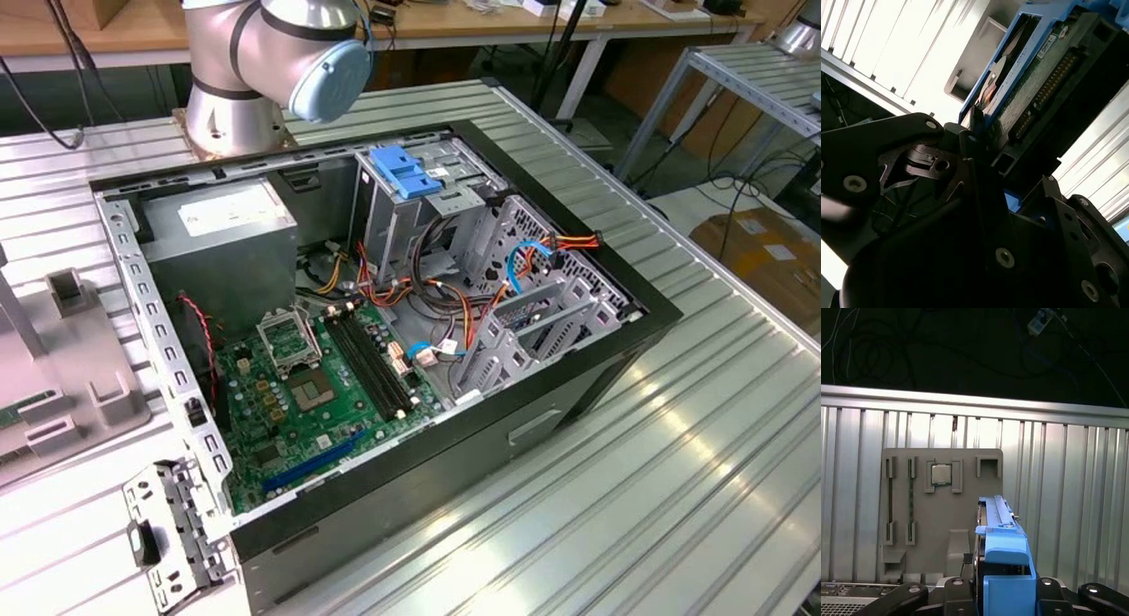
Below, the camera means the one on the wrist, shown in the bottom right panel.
the small processor chip seen at (939, 475), width
I need it in cm.

3.2 cm

what depth is the disk seen at (1000, 546) at
I need it in cm.

11.1 cm

Need depth of the grey fixture plate seen at (941, 513) from the camera. I need it in cm.

43.7 cm

